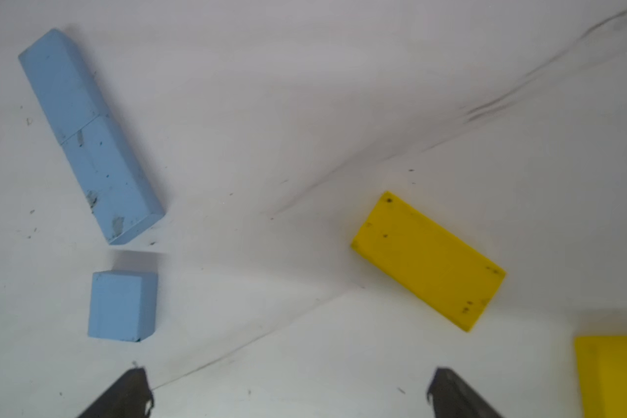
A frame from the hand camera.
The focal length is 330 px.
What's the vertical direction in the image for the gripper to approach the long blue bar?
Up
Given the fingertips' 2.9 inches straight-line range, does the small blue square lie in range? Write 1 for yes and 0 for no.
0
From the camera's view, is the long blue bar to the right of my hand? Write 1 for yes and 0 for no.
0
